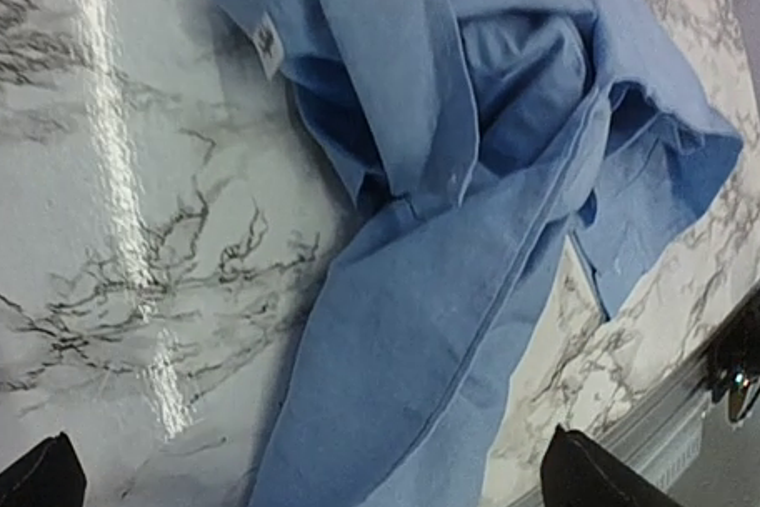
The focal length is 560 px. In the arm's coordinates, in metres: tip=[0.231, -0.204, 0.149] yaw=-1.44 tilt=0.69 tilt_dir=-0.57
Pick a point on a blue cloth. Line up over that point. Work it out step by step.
Blue cloth: at (499, 100)
Spot straight below the gripper: (151, 340)
Offset right in the picture: about 0.149 m
Offset up in the picture: about 0.101 m
Picture right, in the arm's axes = (cos(yaw), sin(yaw)) = (cos(-1.44), sin(-1.44)) = (0.130, -0.991)
Picture up, in the arm's axes = (-sin(yaw), cos(yaw)) = (0.991, 0.130)
Move = offset right * picture right + offset up * picture up = 0.149 * (0.130, -0.991) + 0.101 * (0.991, 0.130) = (0.119, -0.135) m
Goal = tip + move = (0.231, -0.204) + (0.119, -0.135) = (0.350, -0.339) m
Distance to move = sqrt(0.119^2 + (-0.135)^2) = 0.180 m
Lined up already (within 0.02 m)? 0.180 >= 0.02, so no
